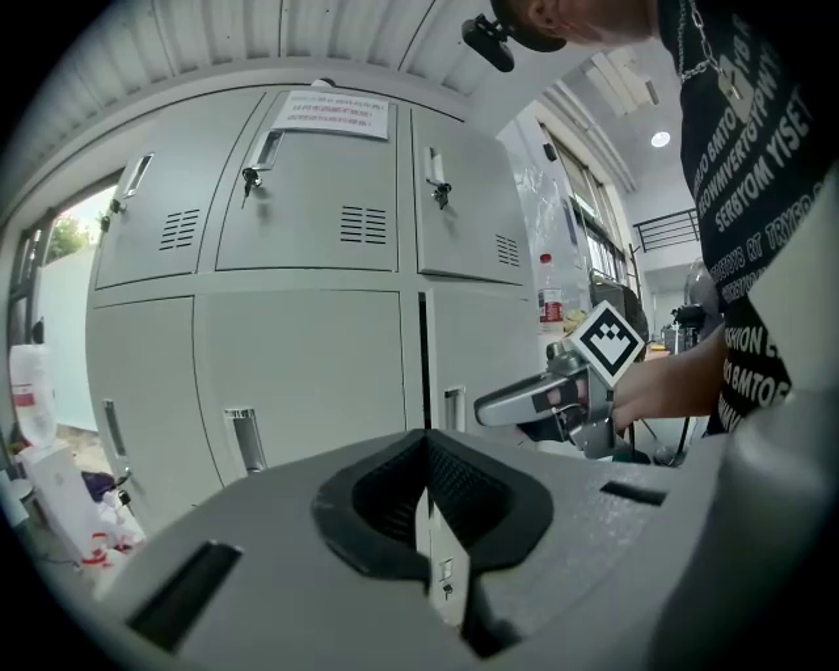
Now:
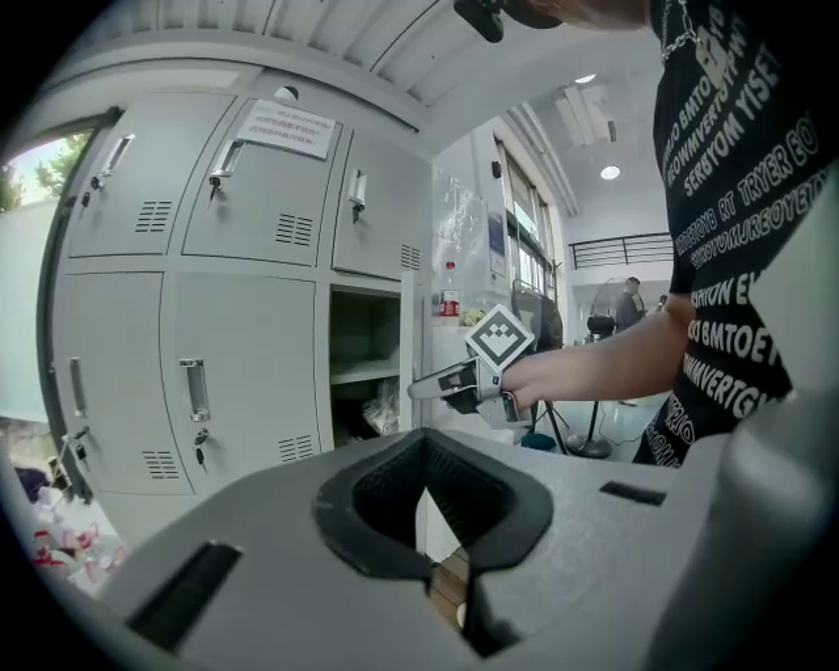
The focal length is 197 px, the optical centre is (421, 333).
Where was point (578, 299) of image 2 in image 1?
[651, 286]
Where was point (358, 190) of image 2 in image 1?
[435, 172]
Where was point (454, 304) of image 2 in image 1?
[557, 306]
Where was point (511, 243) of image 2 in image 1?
[578, 230]
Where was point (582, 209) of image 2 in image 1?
[639, 183]
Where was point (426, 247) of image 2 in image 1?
[522, 237]
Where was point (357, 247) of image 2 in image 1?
[447, 241]
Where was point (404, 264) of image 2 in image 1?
[502, 259]
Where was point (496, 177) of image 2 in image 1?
[551, 160]
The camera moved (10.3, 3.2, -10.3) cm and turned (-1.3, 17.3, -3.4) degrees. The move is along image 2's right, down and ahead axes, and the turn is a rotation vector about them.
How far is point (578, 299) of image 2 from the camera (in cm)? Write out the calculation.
Match in image 1: (651, 286)
Lens distortion: too large to triangulate
Depth by eye ≈ 466.6 cm
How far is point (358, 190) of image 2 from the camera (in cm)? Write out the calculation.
Match in image 1: (435, 172)
Lens distortion: too large to triangulate
Depth by eye ≈ 40.6 cm
